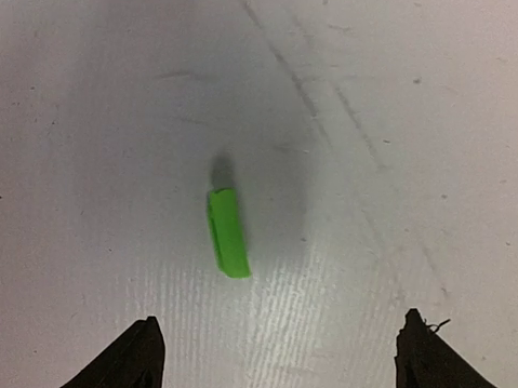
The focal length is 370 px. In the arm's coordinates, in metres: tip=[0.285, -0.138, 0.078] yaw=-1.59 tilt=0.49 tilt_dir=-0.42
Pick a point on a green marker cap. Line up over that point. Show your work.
Green marker cap: pixel (223, 212)
Going straight down, the gripper lands at: (251, 261)
Gap right in the image ≈ -0.012 m
Gap up in the image ≈ 0.024 m
Image right, in the arm's axes = (cos(yaw), sin(yaw)) = (cos(-1.59), sin(-1.59)) = (-0.019, -1.000)
Image up, in the arm's axes = (-sin(yaw), cos(yaw)) = (1.000, -0.019)
Move = gap right * image right + gap up * image up = -0.012 * (-0.019, -1.000) + 0.024 * (1.000, -0.019) = (0.024, 0.012) m
New position = tip + move = (0.285, -0.138) + (0.024, 0.012) = (0.309, -0.126) m
Length of the move = sqrt(0.024^2 + 0.012^2) = 0.027 m
Lined up already (within 0.02 m)? 0.027 >= 0.02, so no
